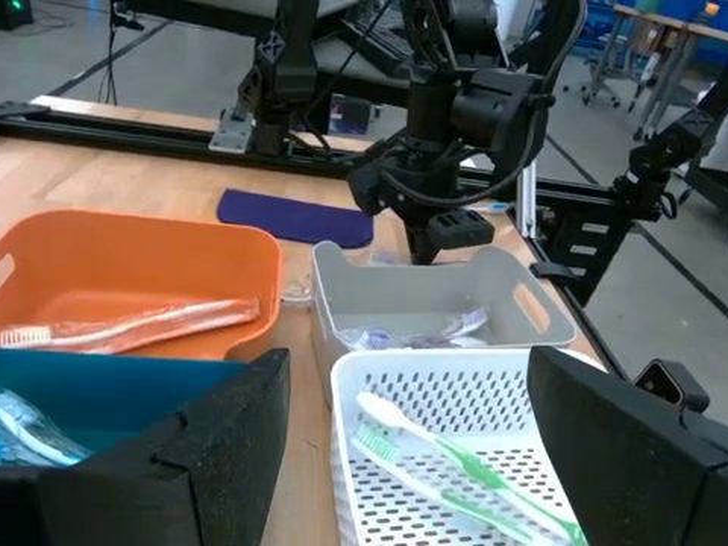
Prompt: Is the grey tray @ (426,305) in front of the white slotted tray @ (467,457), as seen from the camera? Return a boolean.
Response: false

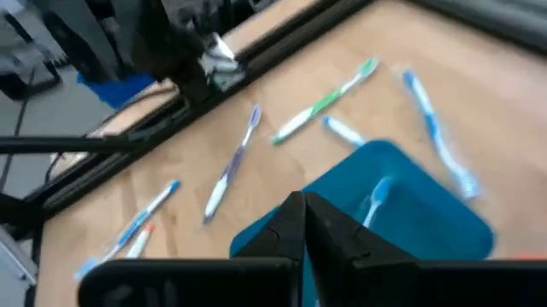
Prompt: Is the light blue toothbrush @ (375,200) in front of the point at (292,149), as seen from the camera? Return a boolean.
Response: true

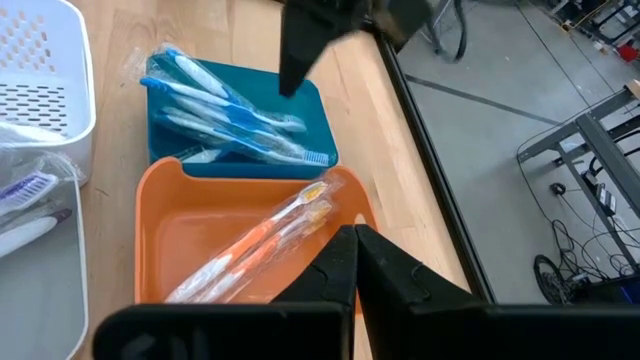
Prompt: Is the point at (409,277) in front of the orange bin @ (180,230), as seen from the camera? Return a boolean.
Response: true

